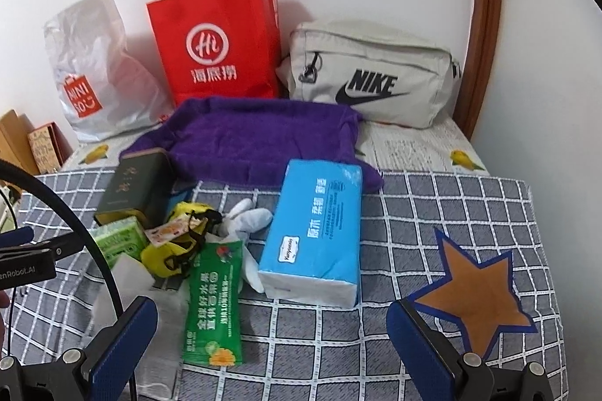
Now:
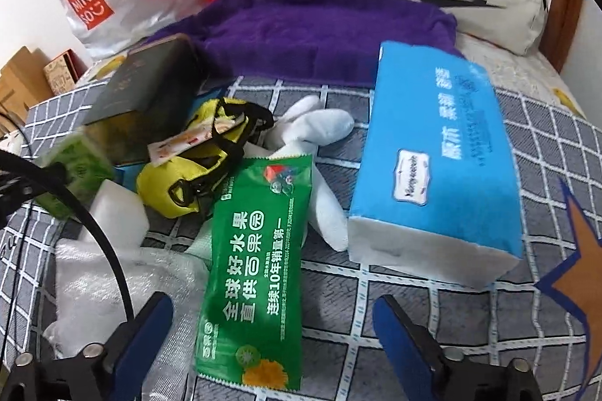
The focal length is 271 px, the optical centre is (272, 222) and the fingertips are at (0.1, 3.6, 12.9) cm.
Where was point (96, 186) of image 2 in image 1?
[116, 256]
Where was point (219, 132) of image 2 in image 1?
[191, 228]
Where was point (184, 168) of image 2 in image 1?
[173, 249]
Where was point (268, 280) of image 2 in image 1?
[220, 306]
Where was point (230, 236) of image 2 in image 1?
[199, 285]
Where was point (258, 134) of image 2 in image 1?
[213, 226]
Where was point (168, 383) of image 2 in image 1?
[164, 374]
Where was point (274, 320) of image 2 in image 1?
[225, 326]
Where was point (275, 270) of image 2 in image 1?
[224, 301]
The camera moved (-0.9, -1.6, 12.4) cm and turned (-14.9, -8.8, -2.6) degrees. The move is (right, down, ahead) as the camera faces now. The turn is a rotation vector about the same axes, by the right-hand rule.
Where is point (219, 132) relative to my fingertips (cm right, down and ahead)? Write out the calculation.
Match in image 1: (191, 228)
Lens distortion: too large to triangulate
Estimated depth ≈ 15.0 cm
Right of the camera ≈ -3.1 cm
Down from the camera ≈ -5.2 cm
Offset = (right, down, depth) − fingertips = (-3.1, -5.2, 15.0) − (0.1, 3.6, 12.9) = (-3.2, -8.8, 2.1) cm
Between the fingers? no
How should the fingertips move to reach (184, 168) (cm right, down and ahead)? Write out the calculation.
Match in image 1: (173, 249)
Lens distortion: too large to triangulate
Estimated depth ≈ 14.2 cm
Right of the camera ≈ -4.8 cm
Down from the camera ≈ -3.0 cm
Offset = (right, down, depth) − fingertips = (-4.8, -3.0, 14.2) − (0.1, 3.6, 12.9) = (-4.9, -6.6, 1.3) cm
Between the fingers? no
